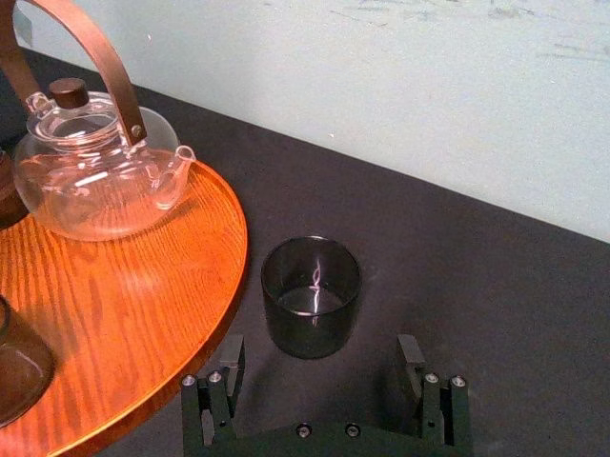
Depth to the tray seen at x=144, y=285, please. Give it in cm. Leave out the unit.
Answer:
30.7
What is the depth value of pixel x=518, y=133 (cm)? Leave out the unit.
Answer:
33.7
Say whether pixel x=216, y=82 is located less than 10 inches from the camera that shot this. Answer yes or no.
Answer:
No.
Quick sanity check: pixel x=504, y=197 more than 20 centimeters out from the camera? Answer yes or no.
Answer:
Yes.
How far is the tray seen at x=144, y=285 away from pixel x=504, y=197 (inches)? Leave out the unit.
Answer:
13.9
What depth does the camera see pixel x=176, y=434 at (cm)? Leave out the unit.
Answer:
22.8
